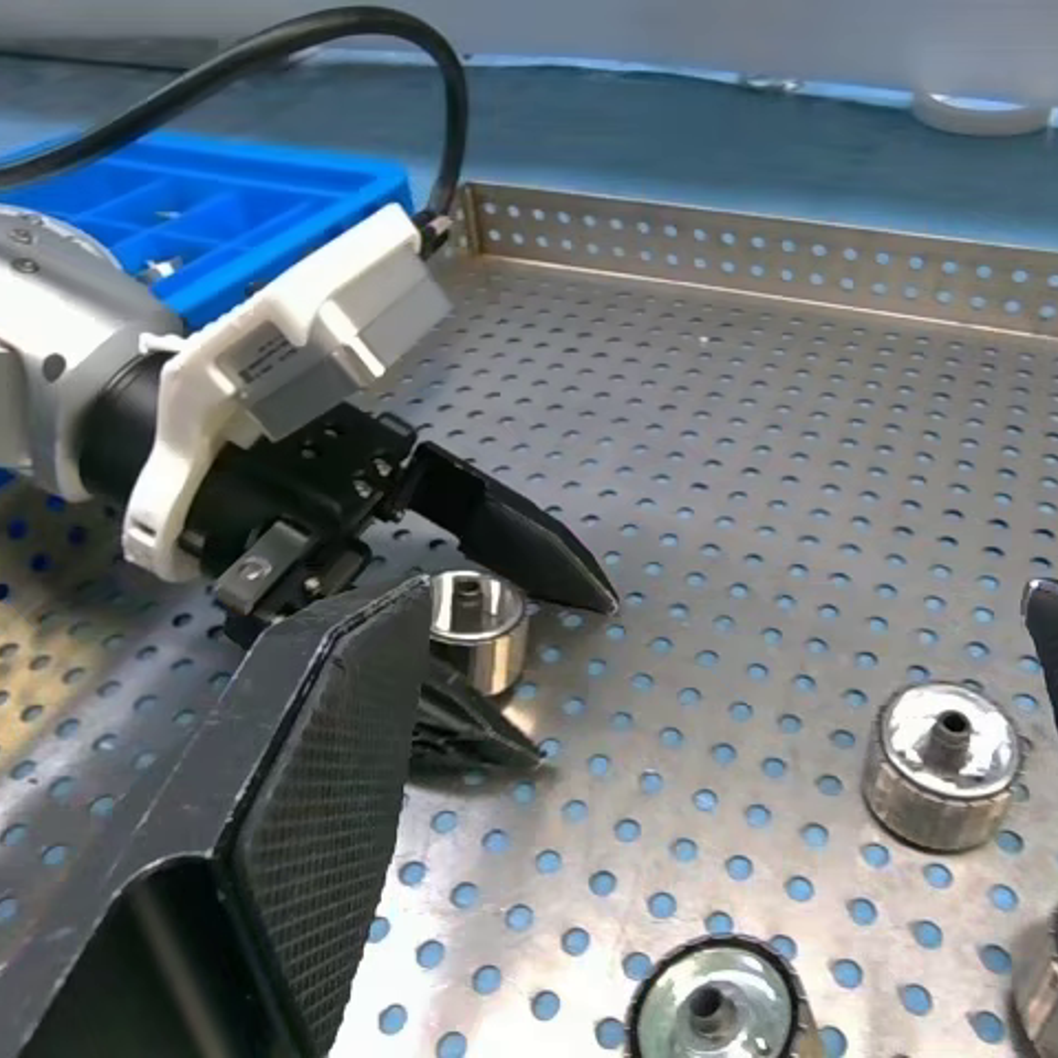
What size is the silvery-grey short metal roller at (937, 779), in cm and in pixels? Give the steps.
True span ≈ 3.9 cm
Opposite edges: (919, 844), (963, 689)
Span in the image = √((963 - 919)² + (844 - 689)²) = 161 px
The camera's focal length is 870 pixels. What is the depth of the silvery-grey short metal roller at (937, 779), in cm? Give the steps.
Distance = focal length × true span / span in the image = 870 × 3.9 / 161 = 21.1 cm
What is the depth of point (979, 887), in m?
0.203
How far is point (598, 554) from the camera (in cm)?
29.4
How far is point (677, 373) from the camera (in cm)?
37.4
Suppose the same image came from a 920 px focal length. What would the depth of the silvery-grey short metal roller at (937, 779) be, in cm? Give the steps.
Distance = focal length × true span / span in the image = 920 × 3.9 / 161 = 22.3 cm
